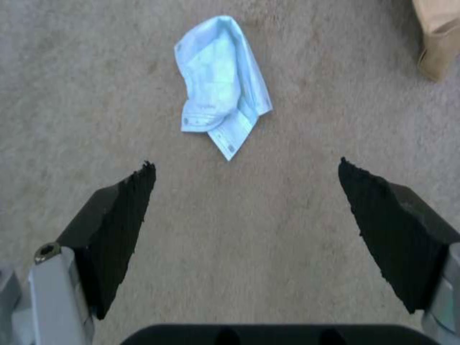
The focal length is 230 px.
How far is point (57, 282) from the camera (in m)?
0.061
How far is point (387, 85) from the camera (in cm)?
29.1
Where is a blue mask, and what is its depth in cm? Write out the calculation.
Pixel: (220, 87)
Edge pixels: (184, 104), (261, 72)
Apparent span = √((261 − 184)² + (104 − 72)²) = 83 px
Actual span ≈ 9.7 cm
Depth = focal length × actual span / apparent span = 230 × 9.7 / 83 = 26.9 cm
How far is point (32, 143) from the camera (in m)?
0.288
